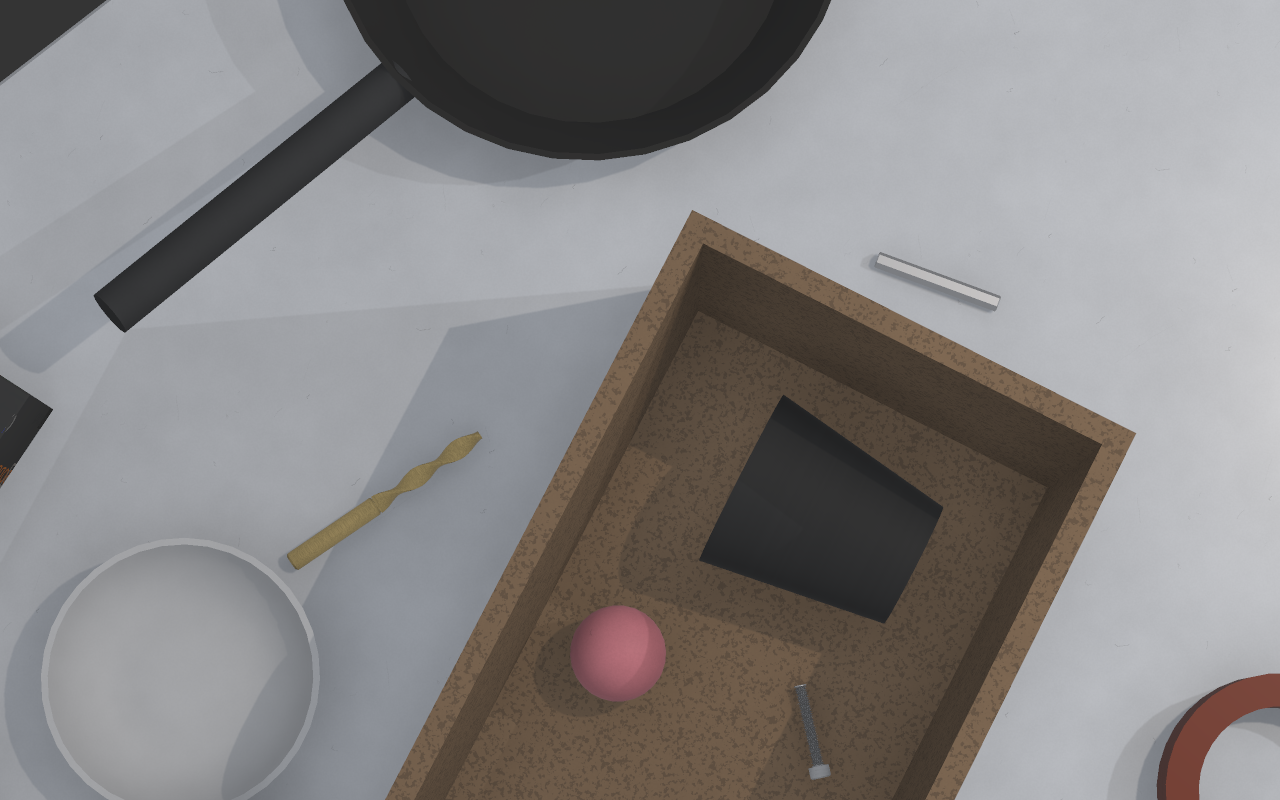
[request] What distance is the ball @ [618, 653] from the camera at? Use a full sentence.
[reply] In camera coordinates, the ball @ [618, 653] has a depth of 128cm.
[request] Is the separation between the bowl @ [180, 674] and the camera under 200cm? Write 1 for yes and 0 for no.
[reply] 1
[request] Is the spot at pixel [629, 732] more than 70cm from where the picture was taken? Write 1 for yes and 0 for no.
[reply] 1
[request] camera to the bolt @ [811, 737] distance pls
Use a full sentence.
[reply] The bolt @ [811, 737] appears at a camera distance of 131cm.
